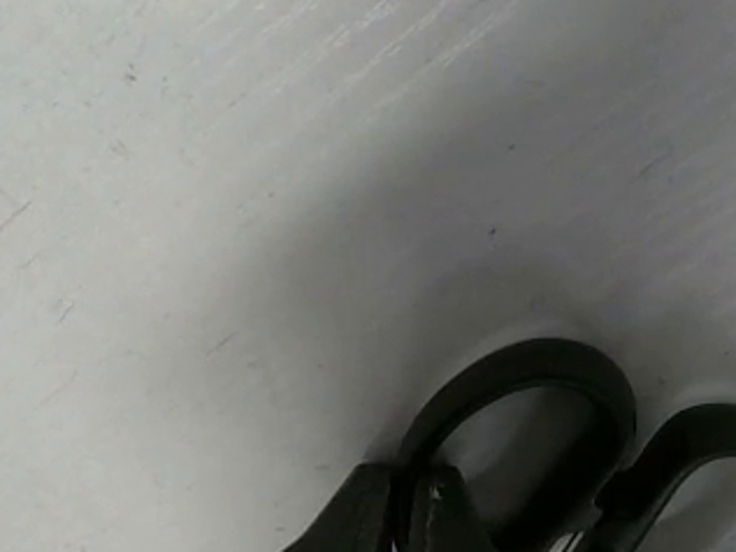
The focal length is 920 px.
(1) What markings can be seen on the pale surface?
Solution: The pale surface bears small dark specks and short, fine scratches.
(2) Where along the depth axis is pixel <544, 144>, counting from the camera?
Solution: Approximately 11.8cm
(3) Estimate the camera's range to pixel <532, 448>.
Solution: Approximately 14.1cm
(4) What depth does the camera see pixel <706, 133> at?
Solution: Approximately 11.5cm
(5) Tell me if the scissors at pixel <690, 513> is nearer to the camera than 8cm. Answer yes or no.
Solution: No
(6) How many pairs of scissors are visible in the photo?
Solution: One pair
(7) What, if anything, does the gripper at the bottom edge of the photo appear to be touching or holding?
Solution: The gripper appears to be at a black looped handle.
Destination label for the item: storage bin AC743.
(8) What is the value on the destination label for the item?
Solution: The value on the destination label is AC743.
